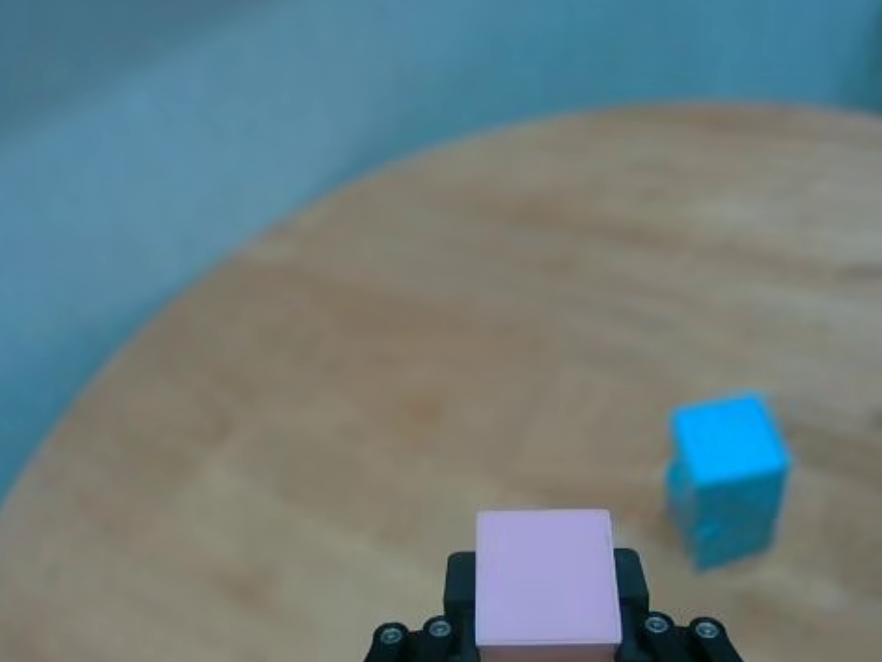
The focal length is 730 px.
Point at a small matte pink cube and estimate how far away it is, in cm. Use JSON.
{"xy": [549, 612], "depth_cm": 14.5}
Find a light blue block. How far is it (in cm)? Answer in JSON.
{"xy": [726, 472], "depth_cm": 22.7}
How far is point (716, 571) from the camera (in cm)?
26.9
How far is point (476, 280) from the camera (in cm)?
39.9
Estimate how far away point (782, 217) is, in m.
0.384
